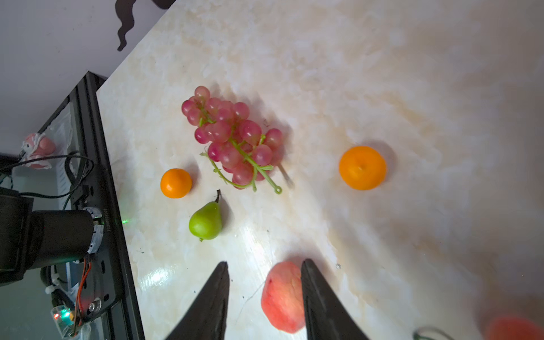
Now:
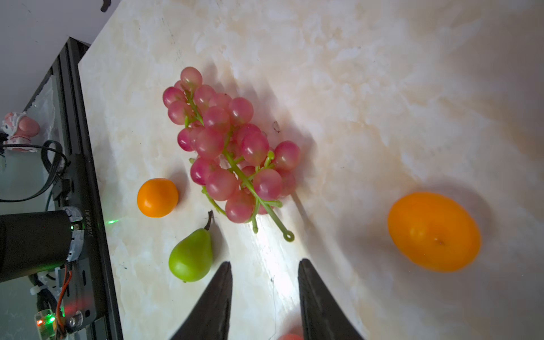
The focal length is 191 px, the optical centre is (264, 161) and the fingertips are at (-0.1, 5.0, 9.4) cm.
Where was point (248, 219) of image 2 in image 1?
[249, 183]
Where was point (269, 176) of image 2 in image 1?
[263, 147]
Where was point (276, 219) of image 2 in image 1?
[269, 179]
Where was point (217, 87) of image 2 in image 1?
[222, 99]
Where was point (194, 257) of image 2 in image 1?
[208, 218]
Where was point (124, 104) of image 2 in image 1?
[141, 120]
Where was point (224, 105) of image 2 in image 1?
[229, 108]
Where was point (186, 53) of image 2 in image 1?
[195, 78]
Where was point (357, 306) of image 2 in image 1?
[327, 234]
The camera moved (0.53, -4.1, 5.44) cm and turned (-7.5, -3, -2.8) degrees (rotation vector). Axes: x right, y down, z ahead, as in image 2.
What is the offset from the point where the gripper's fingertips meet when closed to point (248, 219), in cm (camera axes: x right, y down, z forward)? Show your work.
Match in image 1: (249, 183)
Lens distortion: small
Without the rotation = (249, 183) rotated by (7.5, 3, 2.8) degrees = (259, 157)
Parallax in y = 157 - 219 = -62 px
Pixels from centre = 157 - 161 = -4 px
Depth = (focal length * move down - pixels from centre * move ahead) / parallax = (191 * (-4.1) - (-4) * 5.44) / (-62) = (-783.1 - (-21.76)) / (-62) = -761.34 / (-62) = 12.3 cm
Right of the camera: about -1.1 cm
Down from the camera: about 3.5 cm
Offset = (right, down, depth) - fingertips = (-1.1, 3.5, 12.3) - (-0.1, 5.0, 9.4) = (-1.0, -1.5, 2.9) cm
Would closing now pinch that exact spot? no
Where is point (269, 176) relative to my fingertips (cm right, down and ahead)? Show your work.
Match in image 1: (263, 147)
Lens distortion: small
Without the rotation = (263, 147) rotated by (7.5, 3, 2.8) degrees = (274, 122)
Parallax in y = 122 - 176 = -54 px
Pixels from centre = 122 - 161 = -39 px
Depth = (focal length * move down - pixels from centre * move ahead) / parallax = (191 * (-4.1) - (-39) * 5.44) / (-54) = (-783.1 - (-212.16)) / (-54) = -570.94 / (-54) = 10.6 cm
Right of the camera = (x - centre x) * depth / focal length = (269 - 264) * 10.6 / 191 = 0.3 cm
Down from the camera = (y - centre y) * depth / focal length = (176 - 161) * 10.6 / 191 = 0.8 cm
Offset = (right, down, depth) - fingertips = (0.3, 0.8, 10.6) - (-0.1, 5.0, 9.4) = (0.4, -4.2, 1.2) cm
Would closing now pinch that exact spot? no
